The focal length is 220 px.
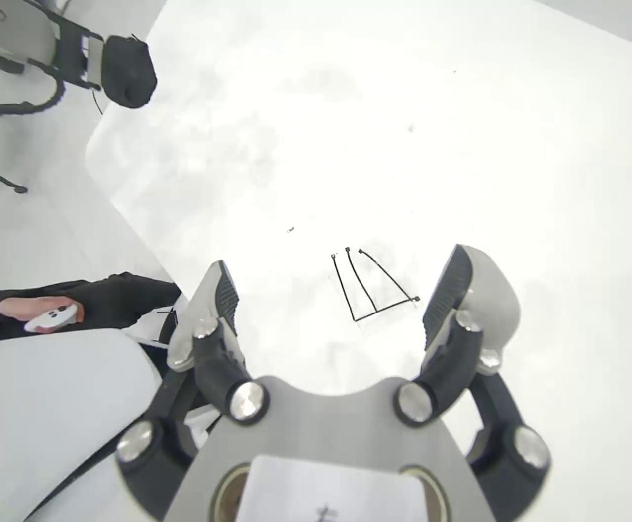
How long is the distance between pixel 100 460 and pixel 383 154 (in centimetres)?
50.8

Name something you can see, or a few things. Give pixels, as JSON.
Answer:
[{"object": "zip ties", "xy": [377, 311]}]

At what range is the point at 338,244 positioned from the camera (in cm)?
30.0

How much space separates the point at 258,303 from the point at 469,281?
0.308m

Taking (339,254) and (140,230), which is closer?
(339,254)

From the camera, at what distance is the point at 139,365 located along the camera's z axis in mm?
380

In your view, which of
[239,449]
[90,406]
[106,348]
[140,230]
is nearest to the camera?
[239,449]

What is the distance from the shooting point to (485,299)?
7.4cm

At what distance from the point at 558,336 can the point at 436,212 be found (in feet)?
0.587

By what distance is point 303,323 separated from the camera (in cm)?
32.2

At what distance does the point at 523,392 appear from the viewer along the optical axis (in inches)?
9.10

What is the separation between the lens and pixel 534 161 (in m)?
0.215

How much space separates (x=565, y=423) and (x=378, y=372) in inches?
7.54

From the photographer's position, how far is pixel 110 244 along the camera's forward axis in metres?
1.511

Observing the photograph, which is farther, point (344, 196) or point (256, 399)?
point (344, 196)

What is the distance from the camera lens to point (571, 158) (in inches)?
8.01

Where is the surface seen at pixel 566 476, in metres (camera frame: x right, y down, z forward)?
(0.260, 0.222, 0.220)

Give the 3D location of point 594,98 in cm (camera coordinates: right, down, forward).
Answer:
(29.3, -17.0, 19.2)
